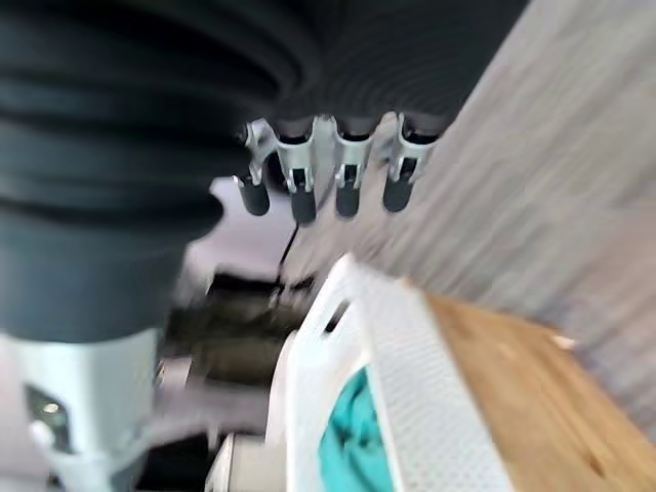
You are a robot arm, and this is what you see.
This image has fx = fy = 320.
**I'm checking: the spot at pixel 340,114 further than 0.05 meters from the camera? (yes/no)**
Yes.

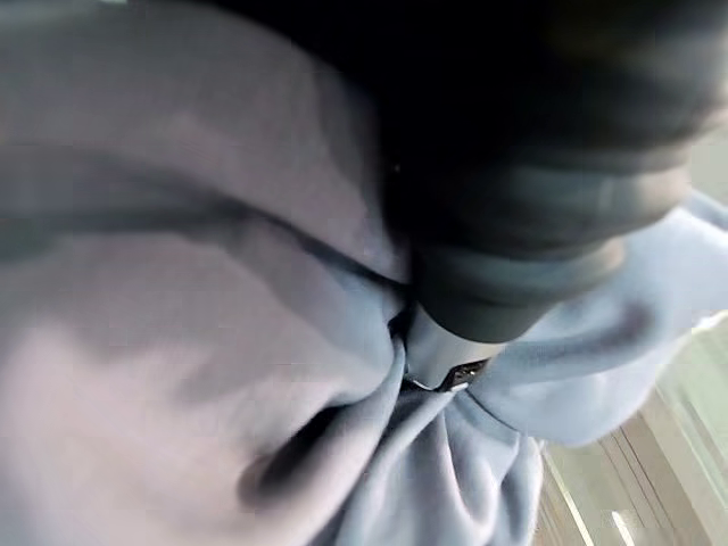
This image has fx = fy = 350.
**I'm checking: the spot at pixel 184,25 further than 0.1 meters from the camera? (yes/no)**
No.

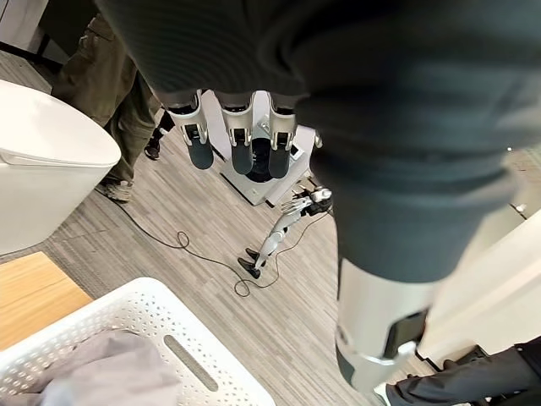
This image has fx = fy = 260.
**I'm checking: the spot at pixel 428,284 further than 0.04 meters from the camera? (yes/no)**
Yes.

